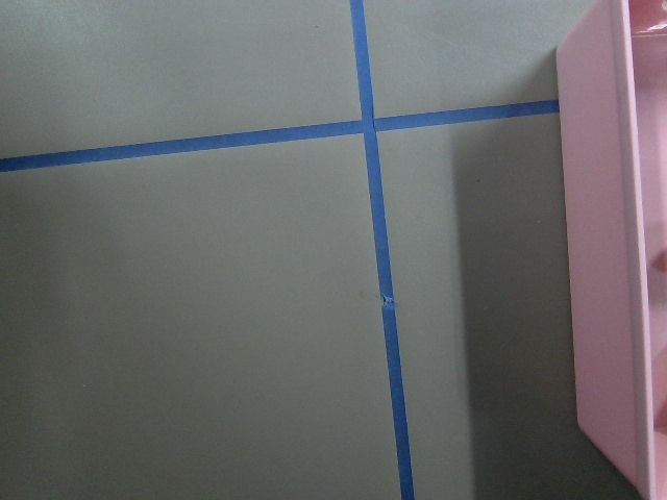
1. Guess how far the point at <609, 378> is from the lens. No need to be exact.
That's 313 millimeters.
2. Guess how far the point at <341, 283> is from the lens. No need to be exact.
That's 372 millimeters.
3. Guess how far the point at <175, 398> is from the lens. No need to be exact.
That's 375 millimeters.
4. Guess how far the point at <27, 316> is from the lens. No need to be exact.
That's 374 millimeters.
